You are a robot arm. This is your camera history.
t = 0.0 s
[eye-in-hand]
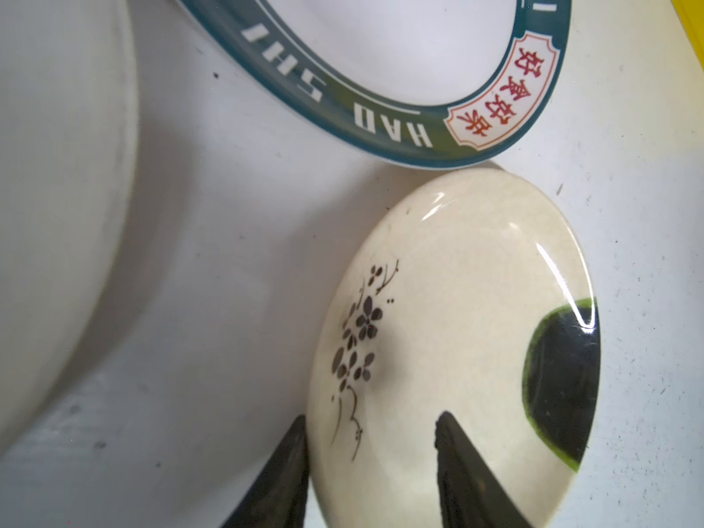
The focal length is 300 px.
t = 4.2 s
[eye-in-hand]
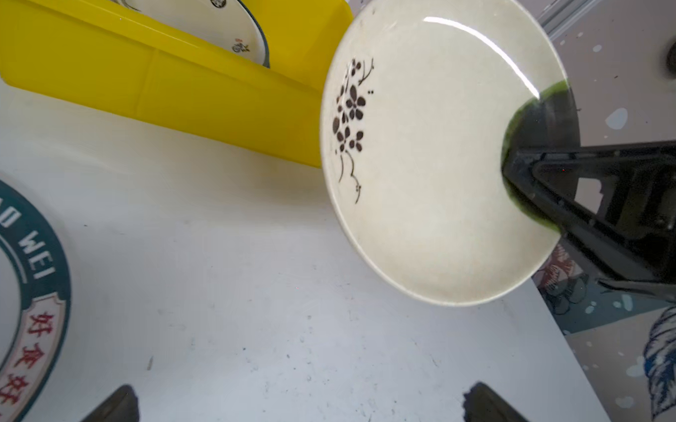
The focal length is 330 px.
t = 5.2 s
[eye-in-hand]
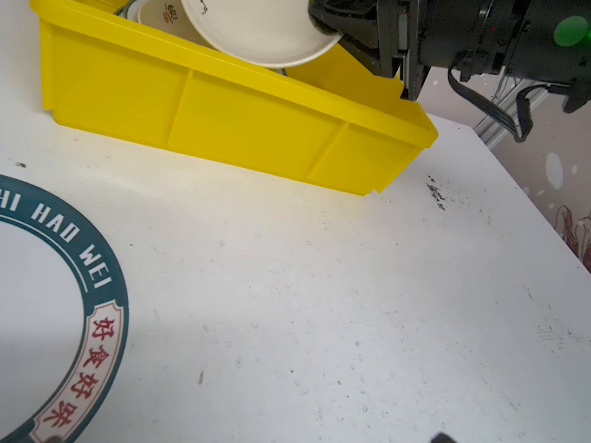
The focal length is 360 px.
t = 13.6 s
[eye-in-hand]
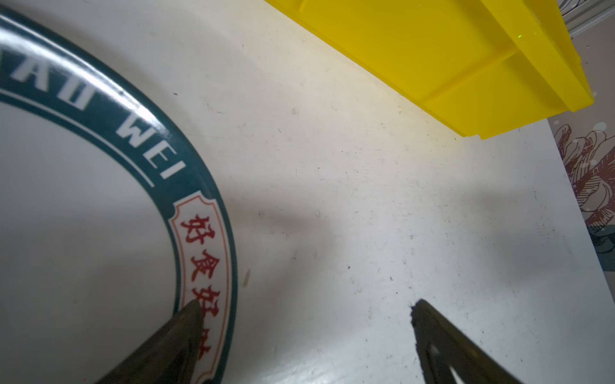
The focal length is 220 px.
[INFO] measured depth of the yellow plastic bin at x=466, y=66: 18.1 cm
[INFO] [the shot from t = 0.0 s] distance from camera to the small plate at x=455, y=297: 11.9 cm
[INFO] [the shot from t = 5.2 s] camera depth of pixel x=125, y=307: 20.2 cm
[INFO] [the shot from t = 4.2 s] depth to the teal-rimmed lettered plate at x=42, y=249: 18.4 cm
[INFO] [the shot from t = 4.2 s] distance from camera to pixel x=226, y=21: 37.5 cm
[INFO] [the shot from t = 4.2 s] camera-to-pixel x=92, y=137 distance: 25.0 cm
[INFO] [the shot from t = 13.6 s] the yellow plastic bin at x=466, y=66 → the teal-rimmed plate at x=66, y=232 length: 27.1 cm
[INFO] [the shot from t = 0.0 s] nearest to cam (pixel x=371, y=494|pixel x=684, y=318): pixel x=371, y=494
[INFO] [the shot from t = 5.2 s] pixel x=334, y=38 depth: 32.5 cm
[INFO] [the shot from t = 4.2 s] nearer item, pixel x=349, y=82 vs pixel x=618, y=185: pixel x=349, y=82
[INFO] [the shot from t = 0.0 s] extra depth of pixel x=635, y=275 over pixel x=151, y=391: 10.7 cm
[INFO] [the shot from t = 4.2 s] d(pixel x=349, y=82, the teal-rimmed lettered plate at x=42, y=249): 20.2 cm
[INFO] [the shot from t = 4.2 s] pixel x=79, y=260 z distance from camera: 20.7 cm
